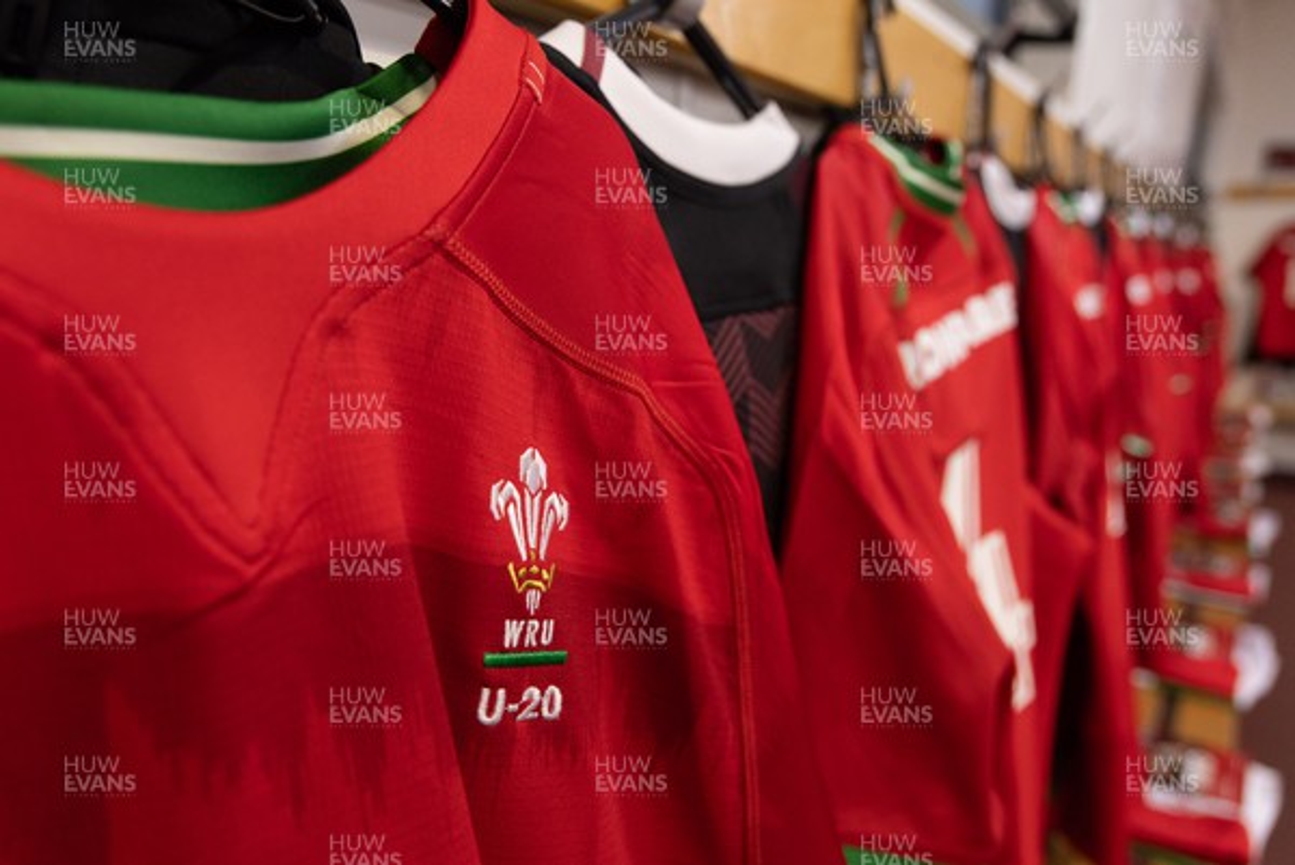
Query: How long do you think the white number on jersey near column 989, row 566 is, in millimetres? Just the number.
Result: 224
Query: Please compute the straight-line distance between the white number on jersey near column 989, row 566 and the jersey collar near column 927, row 175. In millimetres, please. Just the number.
Result: 335
